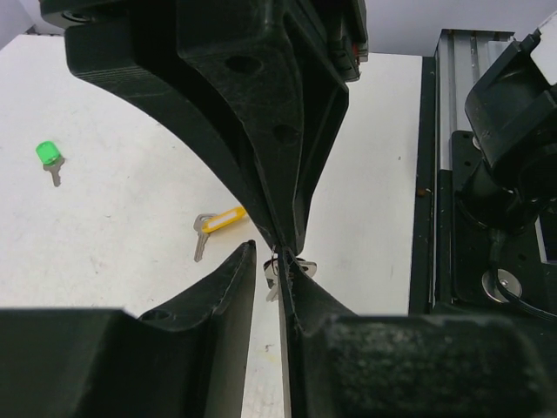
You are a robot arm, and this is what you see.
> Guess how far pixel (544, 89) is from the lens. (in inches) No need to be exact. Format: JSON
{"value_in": 8}
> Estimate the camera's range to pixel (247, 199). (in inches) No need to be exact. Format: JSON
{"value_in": 5}
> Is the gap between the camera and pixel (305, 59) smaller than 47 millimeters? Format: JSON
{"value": false}
